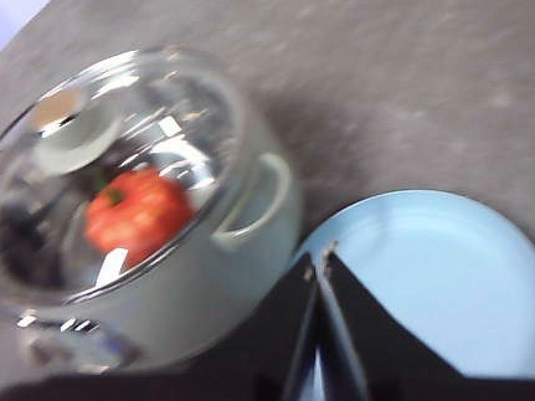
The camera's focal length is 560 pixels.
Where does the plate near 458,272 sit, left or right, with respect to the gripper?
Right.

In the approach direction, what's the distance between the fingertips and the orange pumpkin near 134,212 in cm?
About 26.9 centimeters.

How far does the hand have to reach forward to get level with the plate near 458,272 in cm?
About 24.9 centimeters.

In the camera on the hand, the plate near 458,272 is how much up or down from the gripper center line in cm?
16.2 centimeters down.

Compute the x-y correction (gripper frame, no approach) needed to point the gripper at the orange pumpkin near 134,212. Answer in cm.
14.0 centimeters left, 12.2 centimeters down.

